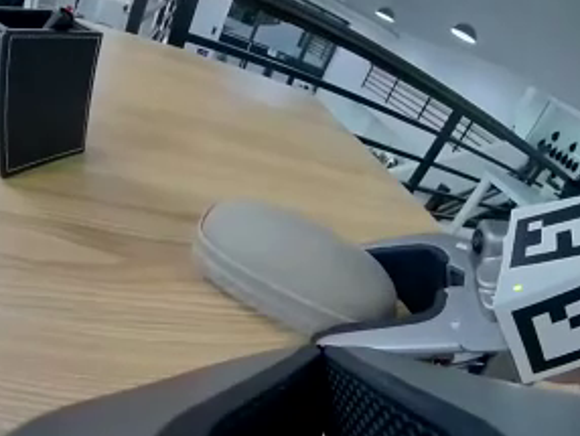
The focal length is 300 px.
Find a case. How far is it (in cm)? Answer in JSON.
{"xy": [291, 262], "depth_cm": 20.4}
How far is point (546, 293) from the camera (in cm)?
12.3
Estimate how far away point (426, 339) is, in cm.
16.4
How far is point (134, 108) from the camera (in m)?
0.383
